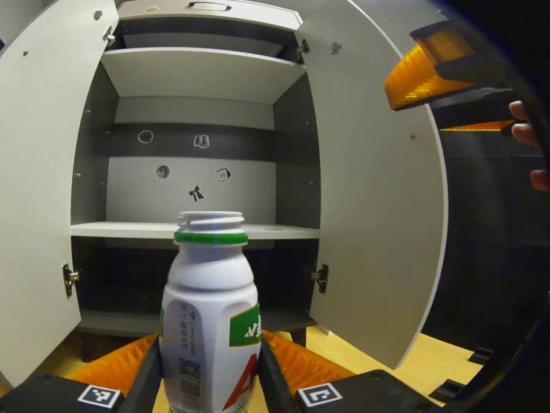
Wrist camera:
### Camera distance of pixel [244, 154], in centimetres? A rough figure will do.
~70 cm.

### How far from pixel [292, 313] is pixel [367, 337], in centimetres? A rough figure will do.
~21 cm.

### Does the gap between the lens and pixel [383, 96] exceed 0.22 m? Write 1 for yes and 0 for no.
1

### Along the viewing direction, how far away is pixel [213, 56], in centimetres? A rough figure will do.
~44 cm.

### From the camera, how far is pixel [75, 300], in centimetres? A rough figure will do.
~27 cm.

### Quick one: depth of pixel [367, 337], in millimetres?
~298 mm.

